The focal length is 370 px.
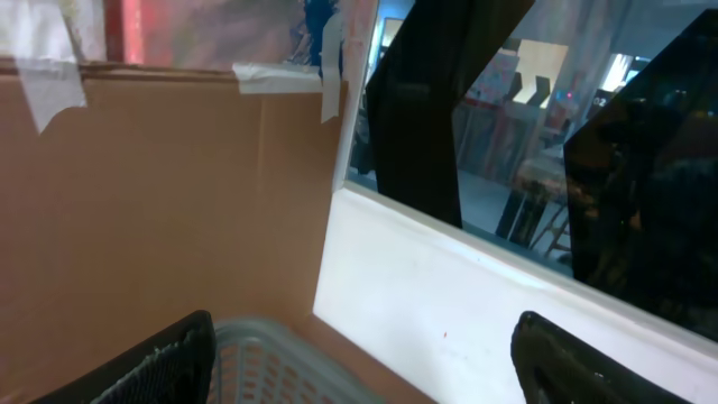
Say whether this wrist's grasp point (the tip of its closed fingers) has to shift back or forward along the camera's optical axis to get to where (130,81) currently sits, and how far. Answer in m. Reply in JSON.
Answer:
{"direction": "forward", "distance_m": 0.333}

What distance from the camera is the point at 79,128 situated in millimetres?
404

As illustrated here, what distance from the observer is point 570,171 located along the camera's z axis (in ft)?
1.906

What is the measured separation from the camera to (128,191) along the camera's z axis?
1.543 ft

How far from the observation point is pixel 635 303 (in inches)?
22.36

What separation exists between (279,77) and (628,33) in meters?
0.518

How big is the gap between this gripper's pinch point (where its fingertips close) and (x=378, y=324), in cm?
78.7

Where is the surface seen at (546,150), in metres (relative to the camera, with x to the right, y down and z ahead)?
(0.305, -0.084, 0.596)

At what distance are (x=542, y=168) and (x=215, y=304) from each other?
621mm

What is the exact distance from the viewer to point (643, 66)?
50.5 cm

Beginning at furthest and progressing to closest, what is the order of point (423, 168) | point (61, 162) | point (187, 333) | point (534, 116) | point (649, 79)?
point (423, 168) → point (534, 116) → point (649, 79) → point (61, 162) → point (187, 333)

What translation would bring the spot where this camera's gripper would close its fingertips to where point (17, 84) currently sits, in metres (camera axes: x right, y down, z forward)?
(-0.334, -0.148, 0.257)

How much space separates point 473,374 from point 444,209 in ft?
1.100

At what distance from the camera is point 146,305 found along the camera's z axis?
0.553m

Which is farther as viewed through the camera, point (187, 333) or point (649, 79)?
point (649, 79)

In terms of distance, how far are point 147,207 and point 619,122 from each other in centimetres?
68.7

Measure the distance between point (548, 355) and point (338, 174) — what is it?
2.449 ft

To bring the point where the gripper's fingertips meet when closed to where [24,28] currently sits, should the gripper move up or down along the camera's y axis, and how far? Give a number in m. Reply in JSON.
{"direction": "up", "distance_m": 0.199}

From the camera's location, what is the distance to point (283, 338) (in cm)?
52.1

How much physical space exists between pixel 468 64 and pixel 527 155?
19.0cm

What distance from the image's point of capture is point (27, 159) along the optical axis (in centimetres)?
37.9

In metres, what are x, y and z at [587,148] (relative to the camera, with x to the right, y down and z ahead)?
(0.352, -0.083, 0.562)

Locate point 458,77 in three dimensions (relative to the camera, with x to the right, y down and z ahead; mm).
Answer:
(175, -224, 655)

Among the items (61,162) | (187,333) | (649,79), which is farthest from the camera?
(649,79)

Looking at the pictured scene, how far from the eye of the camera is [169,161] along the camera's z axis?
500 millimetres

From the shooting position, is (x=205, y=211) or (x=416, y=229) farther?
(x=416, y=229)

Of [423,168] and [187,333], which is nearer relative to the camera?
[187,333]
